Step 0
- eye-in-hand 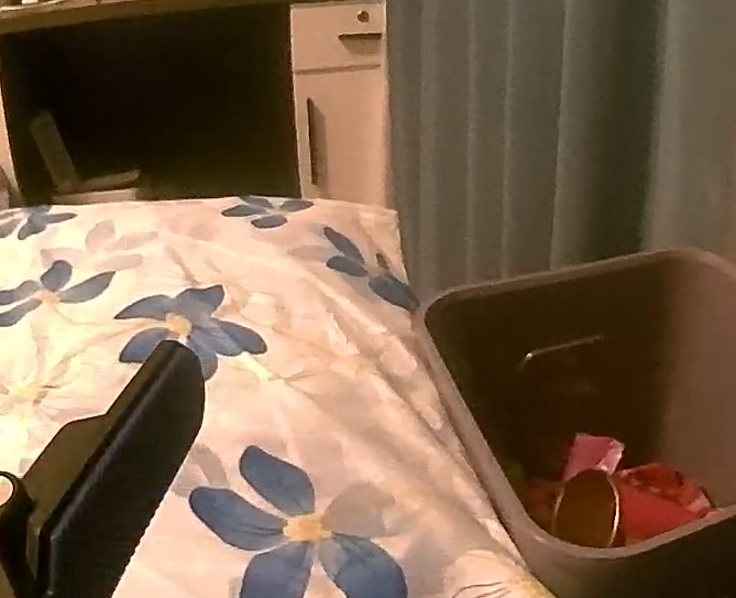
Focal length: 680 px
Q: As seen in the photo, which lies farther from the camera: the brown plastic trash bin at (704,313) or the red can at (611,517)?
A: The brown plastic trash bin.
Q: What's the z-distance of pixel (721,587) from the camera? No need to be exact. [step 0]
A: 30 cm.
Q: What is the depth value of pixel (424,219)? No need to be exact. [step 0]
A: 130 cm.
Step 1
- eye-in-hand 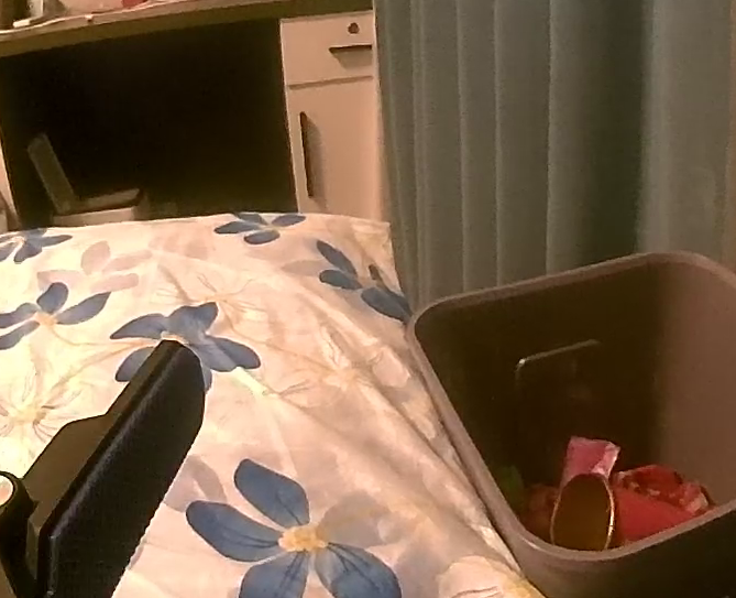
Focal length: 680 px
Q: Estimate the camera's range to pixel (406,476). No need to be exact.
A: 34 cm.
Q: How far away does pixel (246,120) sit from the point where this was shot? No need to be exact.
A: 164 cm.
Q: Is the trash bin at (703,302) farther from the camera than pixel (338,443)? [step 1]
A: Yep.
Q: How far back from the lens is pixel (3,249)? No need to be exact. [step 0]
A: 51 cm.
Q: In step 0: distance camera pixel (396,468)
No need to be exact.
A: 33 cm.
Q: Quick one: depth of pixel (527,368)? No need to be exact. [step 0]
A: 47 cm.
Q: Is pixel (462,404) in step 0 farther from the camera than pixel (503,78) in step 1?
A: Nope.
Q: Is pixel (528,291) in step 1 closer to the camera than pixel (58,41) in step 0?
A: Yep.
